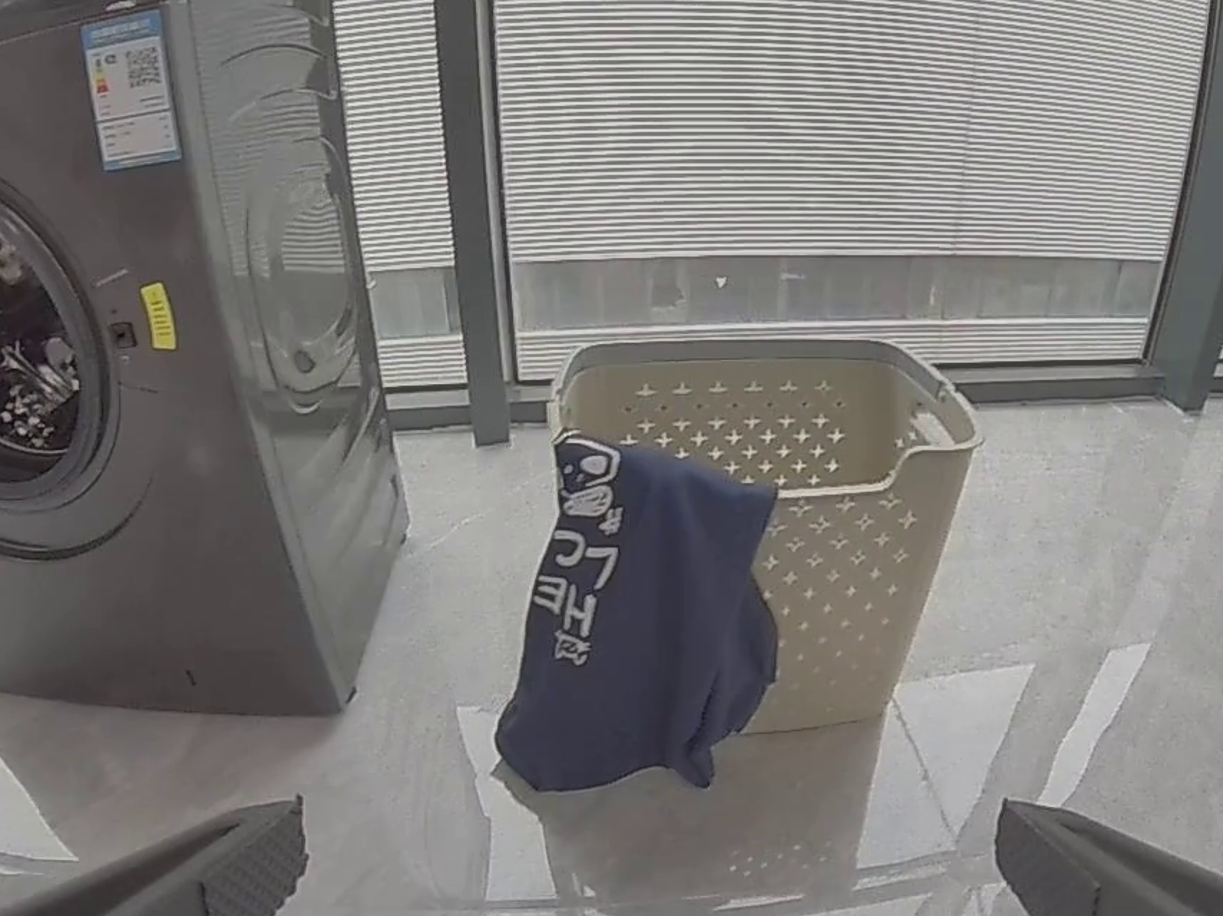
Operator: Starting from the centre of the picture, which direction leads away from the machine at pixel <42, 188>, right or left?
Robot: right
Operator: To push the machine at pixel <42, 188> off the nearer of the photo's left and right edges, which side of it do I poke, left or right?
Robot: right
